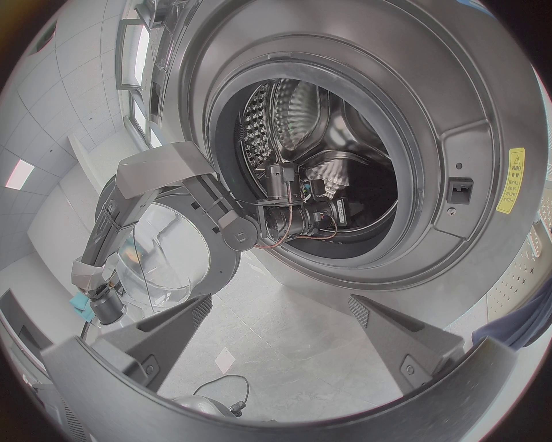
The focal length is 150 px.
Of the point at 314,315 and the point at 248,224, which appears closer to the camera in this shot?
the point at 248,224

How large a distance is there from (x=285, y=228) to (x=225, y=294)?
2.356 ft

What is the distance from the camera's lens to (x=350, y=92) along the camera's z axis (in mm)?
76

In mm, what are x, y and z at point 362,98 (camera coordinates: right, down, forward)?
(60, -84, 75)

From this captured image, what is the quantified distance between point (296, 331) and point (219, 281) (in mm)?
322

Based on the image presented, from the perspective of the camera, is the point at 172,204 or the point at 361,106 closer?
the point at 361,106

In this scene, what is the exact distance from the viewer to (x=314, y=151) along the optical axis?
43.2 cm

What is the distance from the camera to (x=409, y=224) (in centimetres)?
11.6

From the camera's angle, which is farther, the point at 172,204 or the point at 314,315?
the point at 314,315

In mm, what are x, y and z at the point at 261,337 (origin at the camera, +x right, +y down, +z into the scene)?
(-57, 451, 484)

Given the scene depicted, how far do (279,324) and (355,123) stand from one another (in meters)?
0.69

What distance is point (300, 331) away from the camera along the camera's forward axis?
446 mm

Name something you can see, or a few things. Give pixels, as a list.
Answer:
- cable (248, 388)

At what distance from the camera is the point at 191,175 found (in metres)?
0.18

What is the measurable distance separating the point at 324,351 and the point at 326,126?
2.161ft

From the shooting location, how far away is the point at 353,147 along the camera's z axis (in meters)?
0.34

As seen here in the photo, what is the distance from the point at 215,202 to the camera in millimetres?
202

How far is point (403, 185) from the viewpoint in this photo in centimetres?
9.9
